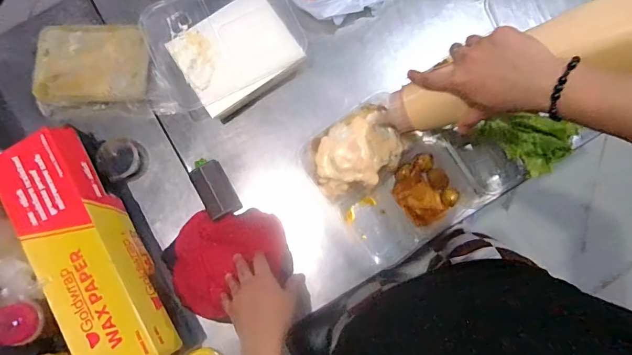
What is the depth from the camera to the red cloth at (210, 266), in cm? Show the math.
Edge pixels: (163, 258), (292, 258)
Real size parallel to the image plane ≈ 18.9 cm
Size in pixels = 292 - 163 = 129 px
Focal length ≈ 410 px
Depth = focal length × real size / size in pixels = 410 × 18.9 / 129 = 60.1 cm
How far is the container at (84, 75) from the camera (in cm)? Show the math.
Edge pixels: (33, 70), (148, 70)
Real size parallel to the image plane ≈ 18.1 cm
Size in pixels = 148 - 33 = 115 px
Depth = focal length × real size / size in pixels = 410 × 18.1 / 115 = 64.5 cm
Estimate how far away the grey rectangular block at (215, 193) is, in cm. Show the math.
Edge pixels: (199, 160), (227, 214)
Real size parallel to the image plane ≈ 9.2 cm
Size in pixels = √((227 - 199)² + (214 - 160)²) = 61 px
Depth = focal length × real size / size in pixels = 410 × 9.2 / 61 = 61.8 cm
